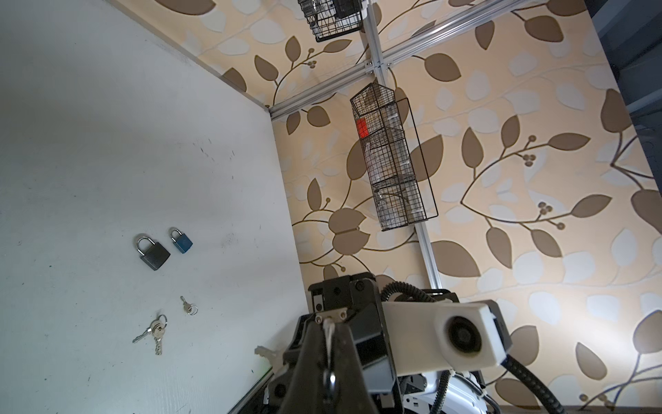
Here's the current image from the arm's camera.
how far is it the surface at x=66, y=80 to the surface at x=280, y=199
Approx. 51.1 centimetres.
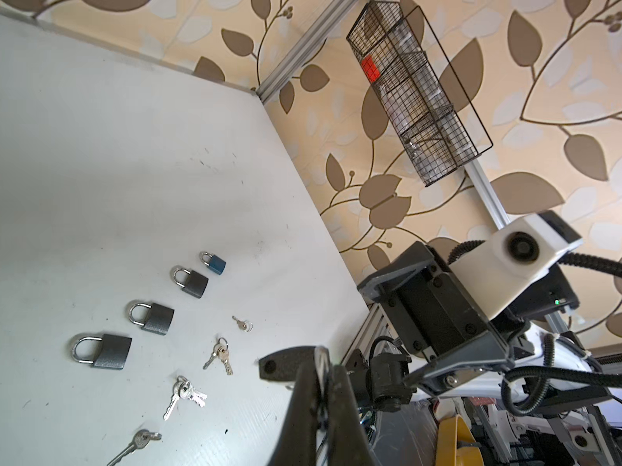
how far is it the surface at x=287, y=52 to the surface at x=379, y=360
Approx. 79.7 centimetres.
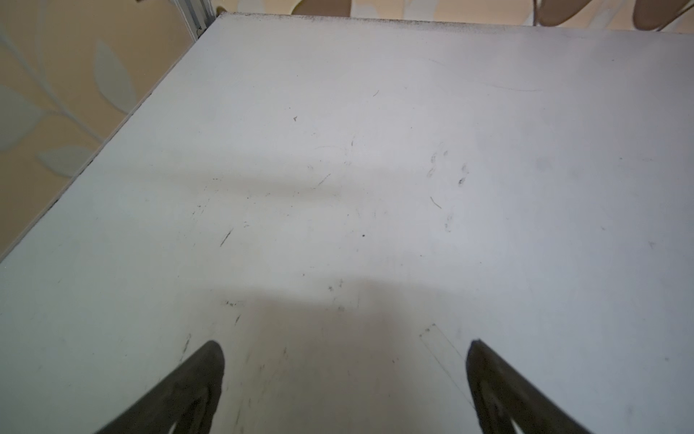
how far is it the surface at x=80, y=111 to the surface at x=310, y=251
Approx. 30.9 centimetres.
